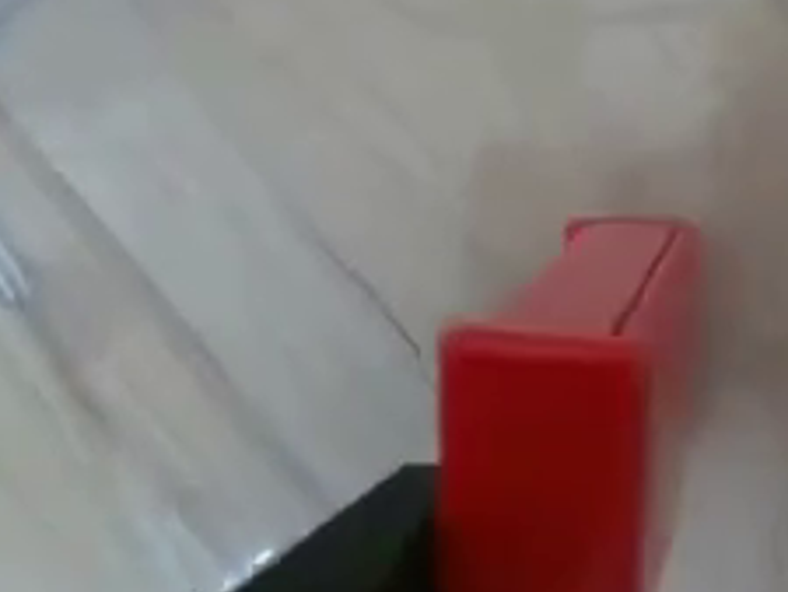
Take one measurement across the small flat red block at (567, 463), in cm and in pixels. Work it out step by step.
Actual size ≈ 1.7 cm
Endpoints: (440, 444), (651, 477)
Apparent size = sqrt((651 - 440)^2 + (477 - 444)^2) = 214 px
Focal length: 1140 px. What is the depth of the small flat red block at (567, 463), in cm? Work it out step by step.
Distance from the camera = focal length * actual size / apparent size = 1140 * 1.7 / 214 = 9.1 cm
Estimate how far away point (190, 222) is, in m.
0.170
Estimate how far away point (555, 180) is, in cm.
15.4
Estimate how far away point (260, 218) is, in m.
0.167
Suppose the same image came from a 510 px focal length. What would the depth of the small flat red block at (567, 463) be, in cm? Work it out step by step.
Distance from the camera = focal length * actual size / apparent size = 510 * 1.7 / 214 = 4.1 cm
